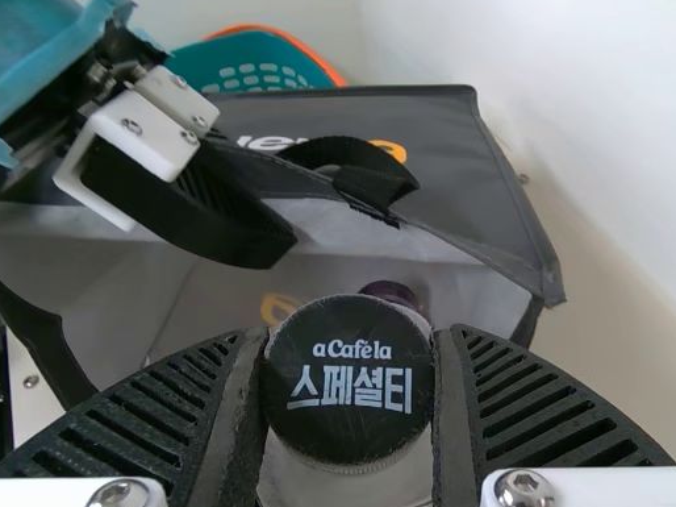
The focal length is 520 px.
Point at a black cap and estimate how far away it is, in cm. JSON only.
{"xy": [347, 372], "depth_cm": 10.7}
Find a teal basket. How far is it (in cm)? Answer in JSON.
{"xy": [253, 61], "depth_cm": 76.5}
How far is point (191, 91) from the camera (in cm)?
24.4
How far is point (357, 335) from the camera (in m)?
0.111
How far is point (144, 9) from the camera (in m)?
0.706
